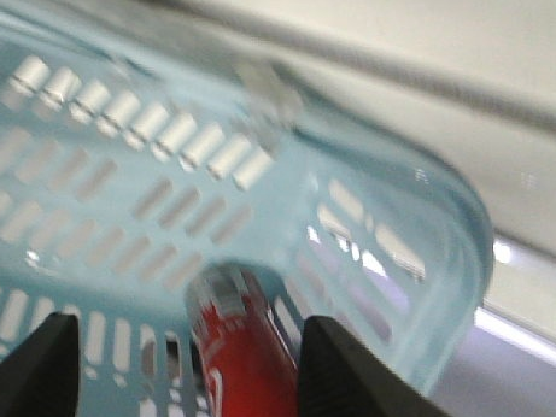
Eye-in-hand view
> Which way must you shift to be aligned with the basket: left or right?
left
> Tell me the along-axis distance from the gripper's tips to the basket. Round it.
approx. 23 cm
